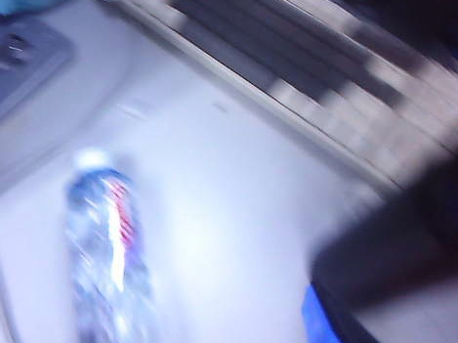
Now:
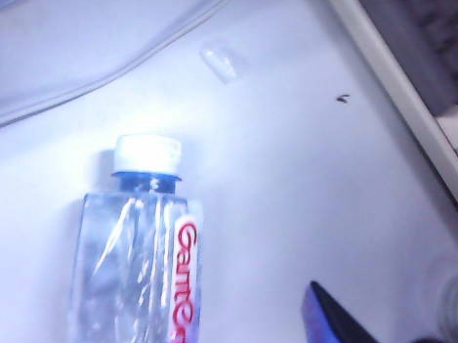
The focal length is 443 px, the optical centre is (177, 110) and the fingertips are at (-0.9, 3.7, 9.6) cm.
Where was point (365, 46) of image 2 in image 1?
[218, 73]
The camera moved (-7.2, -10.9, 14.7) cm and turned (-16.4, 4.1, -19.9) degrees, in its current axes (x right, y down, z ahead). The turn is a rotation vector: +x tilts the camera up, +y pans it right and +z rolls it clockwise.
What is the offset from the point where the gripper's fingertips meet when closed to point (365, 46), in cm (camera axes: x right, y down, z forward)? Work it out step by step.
In image 1: (218, 73)
Lens distortion: small
Without the rotation = (218, 73) rotated by (16.4, -4.1, 19.9) degrees = (222, -46)
Parallax in x = 222 - 365 = -143 px
Pixels from centre = 222 - 177 = 45 px
Depth = (focal length · move right - pixels from centre · move ahead) / parallax = (443 · (-7.2) - 45 · 14.7) / (-143) = (-3189.6 - 661.5) / (-143) = -3851.1 / (-143) = 26.9 cm
Right of the camera = (x - centre x) · depth / focal length = (365 - 177) · 26.9 / 443 = 11.4 cm
Down from the camera = (y - centre y) · depth / focal length = (46 - 110) · 26.9 / 443 = -3.9 cm
Offset = (right, down, depth) - fingertips = (11.4, -3.9, 26.9) - (-0.9, 3.7, 9.6) = (12.3, -7.6, 17.3) cm
Is that point where the fingertips would close? no
